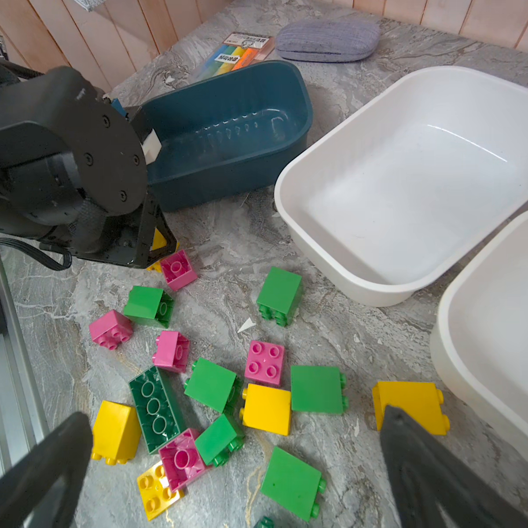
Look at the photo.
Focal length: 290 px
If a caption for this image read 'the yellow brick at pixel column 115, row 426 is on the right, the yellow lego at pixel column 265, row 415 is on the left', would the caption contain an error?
Yes.
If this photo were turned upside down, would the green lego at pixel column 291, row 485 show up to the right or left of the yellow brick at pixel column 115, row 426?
Left.
